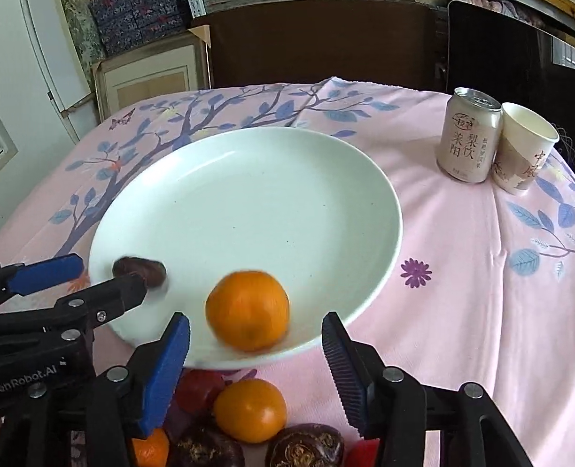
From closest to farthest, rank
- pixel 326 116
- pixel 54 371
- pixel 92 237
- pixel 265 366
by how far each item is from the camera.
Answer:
1. pixel 54 371
2. pixel 265 366
3. pixel 92 237
4. pixel 326 116

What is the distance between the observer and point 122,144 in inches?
16.18

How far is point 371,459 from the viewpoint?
0.107 meters

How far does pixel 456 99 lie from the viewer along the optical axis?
0.230m

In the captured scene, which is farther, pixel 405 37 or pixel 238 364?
pixel 405 37

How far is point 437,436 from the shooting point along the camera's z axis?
12.5cm

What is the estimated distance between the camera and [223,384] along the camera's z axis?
146mm

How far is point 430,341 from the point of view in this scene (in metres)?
0.168

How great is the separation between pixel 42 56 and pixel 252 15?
955mm

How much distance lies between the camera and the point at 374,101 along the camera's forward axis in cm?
39.7

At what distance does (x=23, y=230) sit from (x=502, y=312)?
56.2 centimetres

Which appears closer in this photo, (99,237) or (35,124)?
(99,237)

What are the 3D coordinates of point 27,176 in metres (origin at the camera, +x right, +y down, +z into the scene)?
(-1.126, -0.271, 0.870)

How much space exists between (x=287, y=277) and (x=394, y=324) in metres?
0.084

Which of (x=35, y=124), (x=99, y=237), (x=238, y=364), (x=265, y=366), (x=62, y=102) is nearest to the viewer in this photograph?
(x=238, y=364)

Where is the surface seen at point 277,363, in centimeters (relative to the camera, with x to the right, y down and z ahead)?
(-0.5, 8.2, 16.9)

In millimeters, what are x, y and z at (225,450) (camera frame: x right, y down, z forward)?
(-29, 114, 119)

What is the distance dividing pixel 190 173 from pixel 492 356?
32.3cm

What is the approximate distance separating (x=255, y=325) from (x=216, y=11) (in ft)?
3.852

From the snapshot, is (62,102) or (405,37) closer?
(405,37)

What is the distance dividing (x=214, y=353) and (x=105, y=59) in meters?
1.480

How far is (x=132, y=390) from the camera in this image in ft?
0.212

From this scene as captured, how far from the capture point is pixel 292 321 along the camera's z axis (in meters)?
0.180
